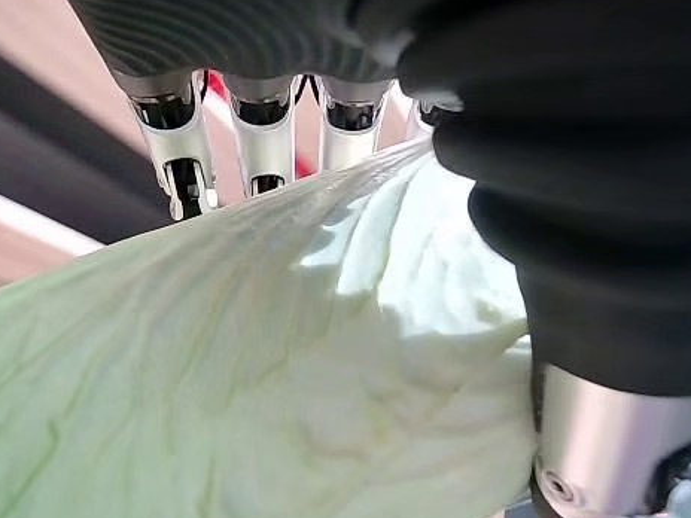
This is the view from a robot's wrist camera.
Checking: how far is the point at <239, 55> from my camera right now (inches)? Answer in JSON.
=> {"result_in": 3.1}
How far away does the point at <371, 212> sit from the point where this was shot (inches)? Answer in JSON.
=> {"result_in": 4.8}
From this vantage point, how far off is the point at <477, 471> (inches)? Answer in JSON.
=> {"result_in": 3.7}
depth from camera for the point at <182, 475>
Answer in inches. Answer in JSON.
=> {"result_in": 3.3}
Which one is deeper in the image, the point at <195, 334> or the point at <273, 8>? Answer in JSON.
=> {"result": "point at <195, 334>"}
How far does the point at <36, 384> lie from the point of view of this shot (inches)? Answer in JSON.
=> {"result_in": 3.4}
